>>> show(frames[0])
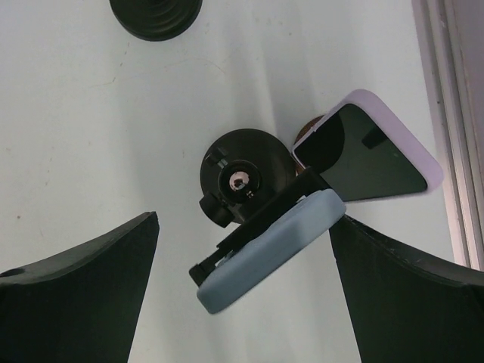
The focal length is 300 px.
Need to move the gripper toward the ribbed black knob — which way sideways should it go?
left

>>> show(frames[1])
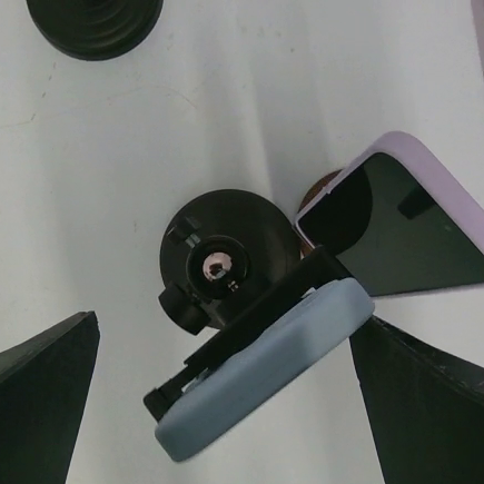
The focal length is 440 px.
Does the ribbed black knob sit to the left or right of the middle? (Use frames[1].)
left

